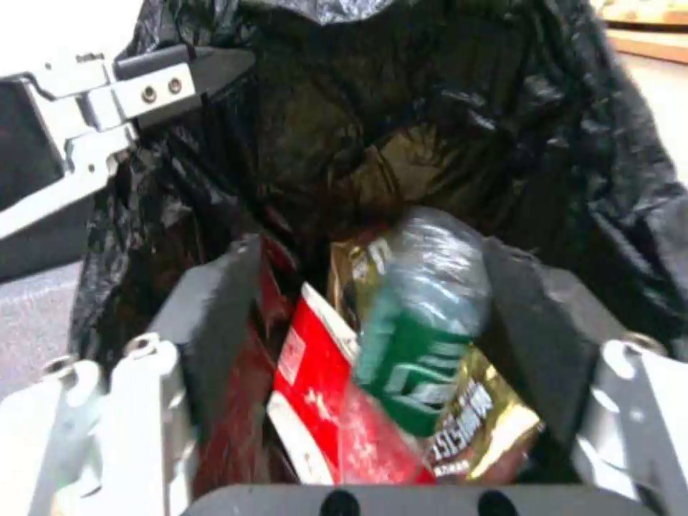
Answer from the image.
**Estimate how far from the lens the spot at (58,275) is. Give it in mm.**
535 mm.

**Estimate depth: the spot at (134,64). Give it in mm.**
143 mm.

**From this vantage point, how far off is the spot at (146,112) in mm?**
147 mm.

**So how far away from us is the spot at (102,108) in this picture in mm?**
138 mm.

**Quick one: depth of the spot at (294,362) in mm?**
279 mm.

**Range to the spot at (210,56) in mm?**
160 mm.

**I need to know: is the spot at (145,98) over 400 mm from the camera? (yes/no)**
No.

